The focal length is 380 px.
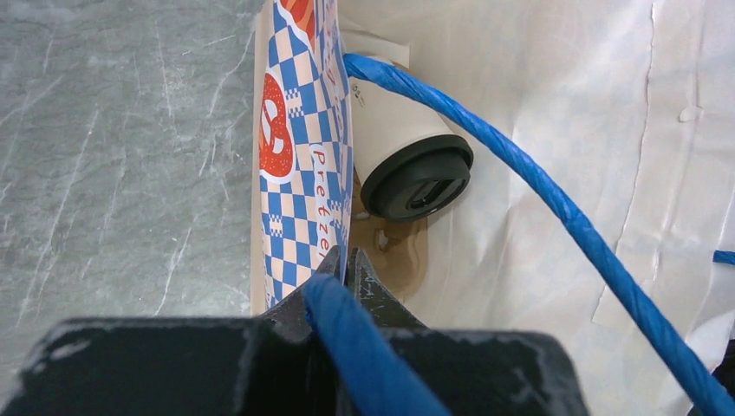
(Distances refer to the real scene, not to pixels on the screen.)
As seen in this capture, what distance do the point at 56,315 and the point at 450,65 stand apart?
1.409 ft

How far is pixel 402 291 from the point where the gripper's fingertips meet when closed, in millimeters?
200

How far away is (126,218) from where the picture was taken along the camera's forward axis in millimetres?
335

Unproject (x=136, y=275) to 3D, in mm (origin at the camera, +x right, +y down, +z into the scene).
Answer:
(-209, 59, 337)

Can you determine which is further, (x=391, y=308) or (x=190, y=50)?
(x=190, y=50)

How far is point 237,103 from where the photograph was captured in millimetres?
354

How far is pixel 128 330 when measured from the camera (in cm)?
3.4

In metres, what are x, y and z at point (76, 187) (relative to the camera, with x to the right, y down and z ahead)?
(-0.256, -0.020, 0.327)

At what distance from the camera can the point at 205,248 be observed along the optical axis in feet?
1.145

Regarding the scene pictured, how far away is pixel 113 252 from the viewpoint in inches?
13.12

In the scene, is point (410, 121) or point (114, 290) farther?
point (114, 290)

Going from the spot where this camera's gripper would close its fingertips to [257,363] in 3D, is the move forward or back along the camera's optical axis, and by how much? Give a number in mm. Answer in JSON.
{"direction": "back", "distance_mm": 114}

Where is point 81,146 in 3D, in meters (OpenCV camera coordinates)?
(-0.253, -0.057, 0.328)

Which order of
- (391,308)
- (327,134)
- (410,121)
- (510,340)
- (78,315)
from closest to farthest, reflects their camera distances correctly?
(510,340)
(391,308)
(327,134)
(410,121)
(78,315)

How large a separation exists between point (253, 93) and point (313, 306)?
1.038 ft

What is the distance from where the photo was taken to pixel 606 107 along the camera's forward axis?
40.1 cm

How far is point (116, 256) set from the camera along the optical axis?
1.095ft

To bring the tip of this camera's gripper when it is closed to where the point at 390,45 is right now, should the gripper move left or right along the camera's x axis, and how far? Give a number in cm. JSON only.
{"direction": "right", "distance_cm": 2.9}

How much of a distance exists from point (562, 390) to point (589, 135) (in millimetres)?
445

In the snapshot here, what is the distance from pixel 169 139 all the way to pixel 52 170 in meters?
0.100

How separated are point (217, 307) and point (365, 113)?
22.9 cm

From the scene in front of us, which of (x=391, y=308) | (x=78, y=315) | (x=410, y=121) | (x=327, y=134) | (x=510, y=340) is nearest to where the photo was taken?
(x=510, y=340)

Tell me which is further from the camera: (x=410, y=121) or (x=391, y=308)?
(x=410, y=121)

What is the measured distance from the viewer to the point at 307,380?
0.174 ft

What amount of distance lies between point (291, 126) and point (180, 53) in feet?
0.877

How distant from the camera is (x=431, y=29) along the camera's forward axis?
372 mm

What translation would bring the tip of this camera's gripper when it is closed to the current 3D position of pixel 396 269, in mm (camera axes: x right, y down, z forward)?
(33, 36, 185)
